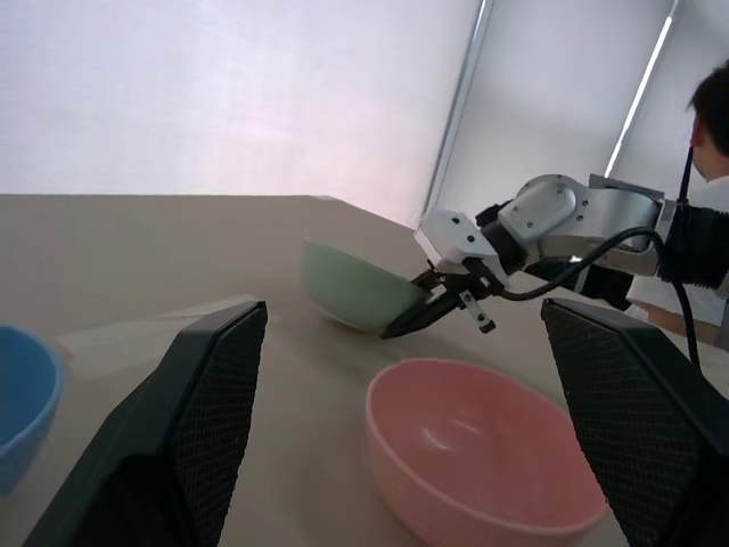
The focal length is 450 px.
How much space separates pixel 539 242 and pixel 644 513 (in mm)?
339

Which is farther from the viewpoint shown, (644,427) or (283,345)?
(283,345)

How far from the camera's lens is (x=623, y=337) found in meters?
0.074

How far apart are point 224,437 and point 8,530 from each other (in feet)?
0.645

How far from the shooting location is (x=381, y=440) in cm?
22.4

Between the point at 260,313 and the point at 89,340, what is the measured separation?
0.305 metres

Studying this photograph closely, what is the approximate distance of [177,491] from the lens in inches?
2.38

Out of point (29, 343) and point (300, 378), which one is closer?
point (29, 343)

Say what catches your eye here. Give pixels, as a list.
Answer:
- person (711, 125)

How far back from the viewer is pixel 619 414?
0.073m

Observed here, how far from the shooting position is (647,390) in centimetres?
6.7

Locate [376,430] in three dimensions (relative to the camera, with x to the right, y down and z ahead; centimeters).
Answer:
(0.6, 8.0, 23.1)

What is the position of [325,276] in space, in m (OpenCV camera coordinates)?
(-0.035, 0.000, 0.398)

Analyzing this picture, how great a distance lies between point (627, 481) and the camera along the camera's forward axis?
71mm

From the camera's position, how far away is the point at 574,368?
0.090m

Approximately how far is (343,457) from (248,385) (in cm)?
20.4

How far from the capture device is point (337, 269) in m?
0.391
